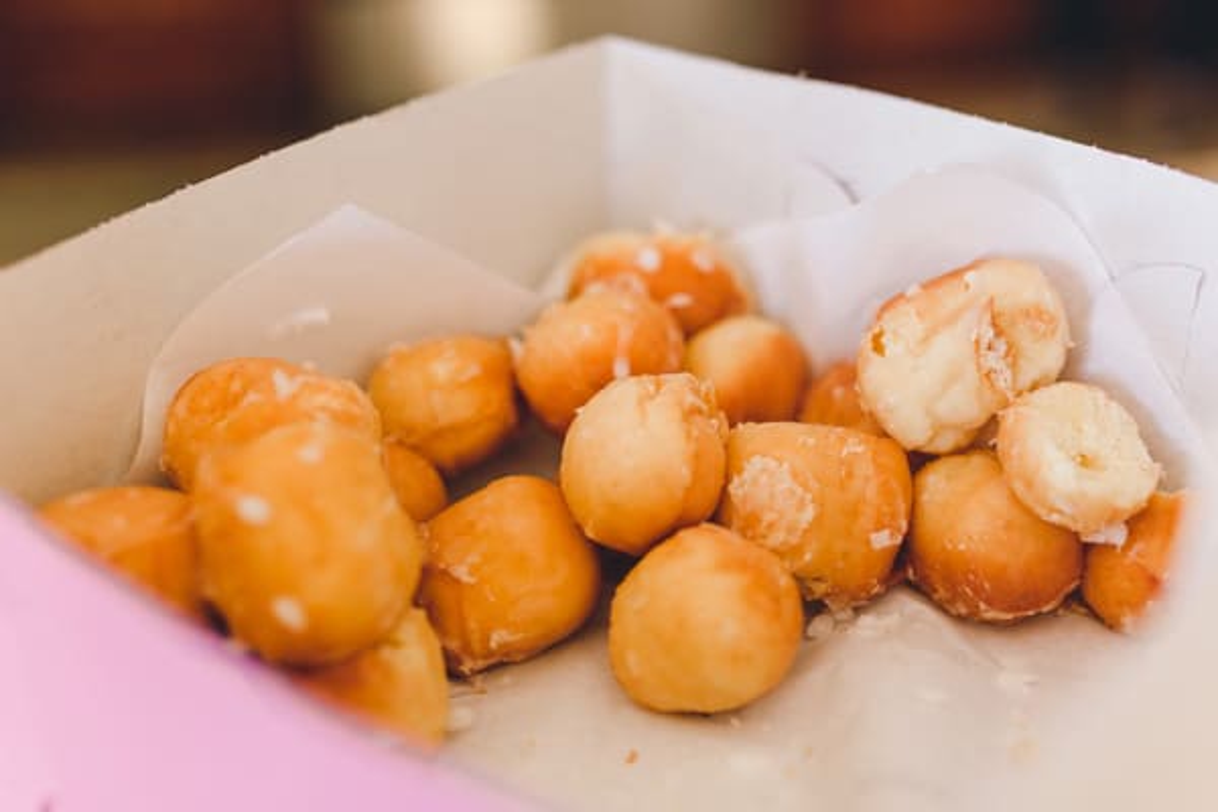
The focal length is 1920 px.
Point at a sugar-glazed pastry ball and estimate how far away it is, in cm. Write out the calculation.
Position in the image: (305, 543)
Edges: (260, 437), (350, 654)
Apparent size = sqrt((350 - 260)^2 + (654 - 437)^2) = 235 px
Actual size: about 3.4 cm
Distance from the camera = focal length * actual size / apparent size = 1920 * 3.4 / 235 = 27.8 cm
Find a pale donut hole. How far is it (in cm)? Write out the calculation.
Position in the image: (961, 352)
Edges: (867, 411), (1054, 291)
Apparent size = sqrt((1054 - 867)^2 + (411 - 291)^2) = 222 px
Actual size: about 3.9 cm
Distance from the camera = focal length * actual size / apparent size = 1920 * 3.9 / 222 = 33.7 cm
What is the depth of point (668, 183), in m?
0.43
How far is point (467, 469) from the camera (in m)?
0.37
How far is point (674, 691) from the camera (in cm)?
30.4
